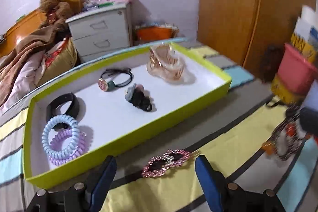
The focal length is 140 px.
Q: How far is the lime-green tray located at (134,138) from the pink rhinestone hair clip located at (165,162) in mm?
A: 37mm.
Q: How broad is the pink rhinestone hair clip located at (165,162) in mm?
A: 16mm.
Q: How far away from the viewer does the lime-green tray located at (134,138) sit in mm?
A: 130mm.
